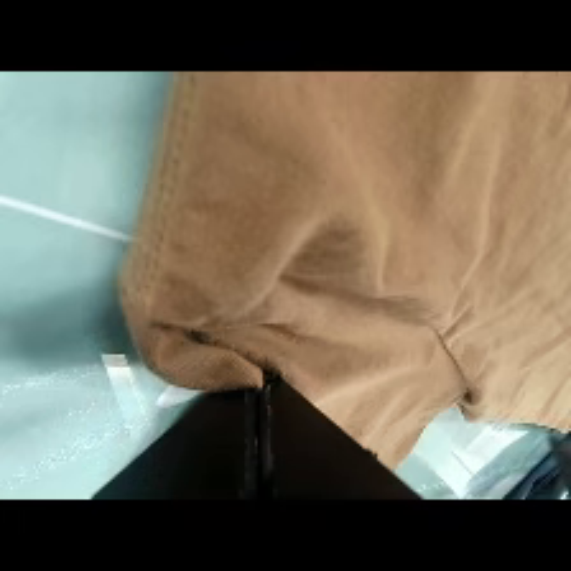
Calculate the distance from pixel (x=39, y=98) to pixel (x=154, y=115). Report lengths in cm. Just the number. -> 1.8
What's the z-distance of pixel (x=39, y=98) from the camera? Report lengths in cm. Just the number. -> 8.7
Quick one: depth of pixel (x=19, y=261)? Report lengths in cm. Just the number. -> 10.2
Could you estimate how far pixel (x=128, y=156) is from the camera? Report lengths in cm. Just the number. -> 10.1
